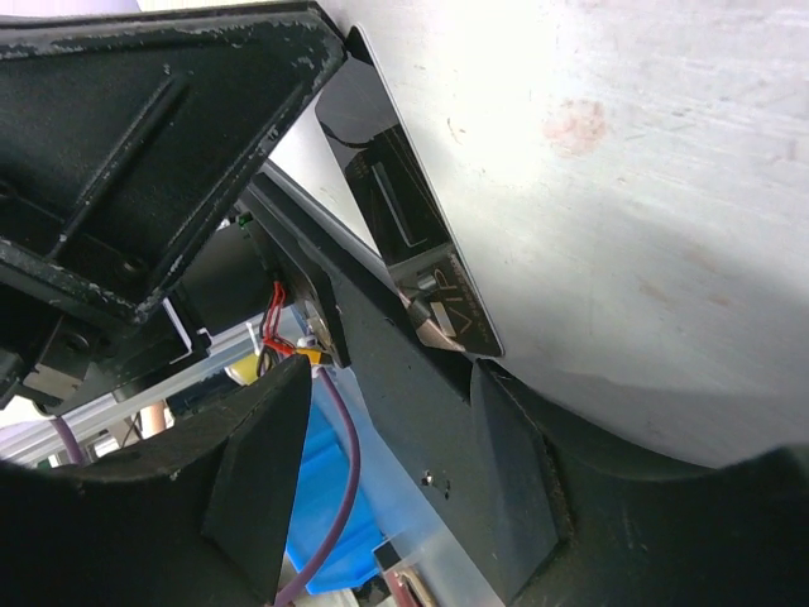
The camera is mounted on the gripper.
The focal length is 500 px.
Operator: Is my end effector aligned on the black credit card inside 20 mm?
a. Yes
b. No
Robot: b.
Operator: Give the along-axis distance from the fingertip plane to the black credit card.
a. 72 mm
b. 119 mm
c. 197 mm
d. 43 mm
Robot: d.
